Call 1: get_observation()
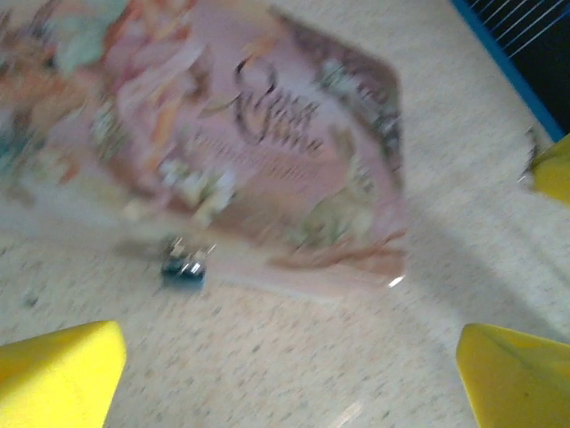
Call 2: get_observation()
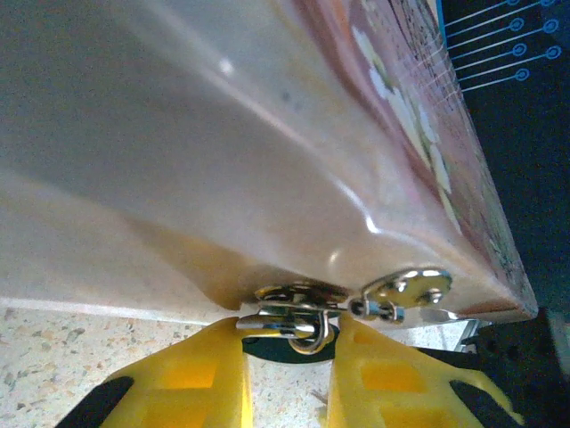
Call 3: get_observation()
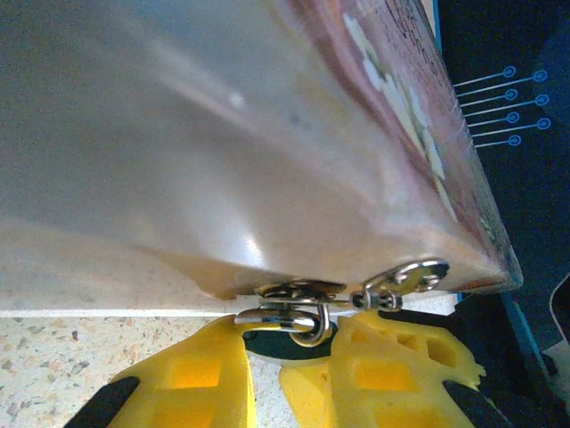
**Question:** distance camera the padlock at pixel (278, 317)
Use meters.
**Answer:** 0.076 m

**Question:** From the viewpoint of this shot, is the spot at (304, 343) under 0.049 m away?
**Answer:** no

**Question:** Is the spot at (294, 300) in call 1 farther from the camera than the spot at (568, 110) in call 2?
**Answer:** no

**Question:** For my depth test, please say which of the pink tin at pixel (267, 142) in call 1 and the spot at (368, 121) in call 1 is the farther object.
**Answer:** the spot at (368, 121) in call 1

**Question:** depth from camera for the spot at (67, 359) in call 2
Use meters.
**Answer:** 0.121 m

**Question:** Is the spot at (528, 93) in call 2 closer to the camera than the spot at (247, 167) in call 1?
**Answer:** no

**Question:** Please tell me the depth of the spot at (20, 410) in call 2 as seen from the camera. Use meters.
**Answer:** 0.110 m

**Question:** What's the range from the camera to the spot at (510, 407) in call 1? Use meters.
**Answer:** 0.073 m

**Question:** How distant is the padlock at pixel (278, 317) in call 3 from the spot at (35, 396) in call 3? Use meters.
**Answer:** 0.099 m

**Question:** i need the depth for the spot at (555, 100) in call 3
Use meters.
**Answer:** 0.523 m

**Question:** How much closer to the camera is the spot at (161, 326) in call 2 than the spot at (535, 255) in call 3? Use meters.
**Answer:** 0.404 m

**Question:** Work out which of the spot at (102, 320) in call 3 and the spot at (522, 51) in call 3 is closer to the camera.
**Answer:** the spot at (102, 320) in call 3

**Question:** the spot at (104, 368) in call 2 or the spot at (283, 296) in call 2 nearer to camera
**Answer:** the spot at (283, 296) in call 2

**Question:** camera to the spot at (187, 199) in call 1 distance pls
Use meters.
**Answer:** 0.165 m

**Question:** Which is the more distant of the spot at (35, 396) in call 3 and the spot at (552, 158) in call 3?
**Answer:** the spot at (552, 158) in call 3

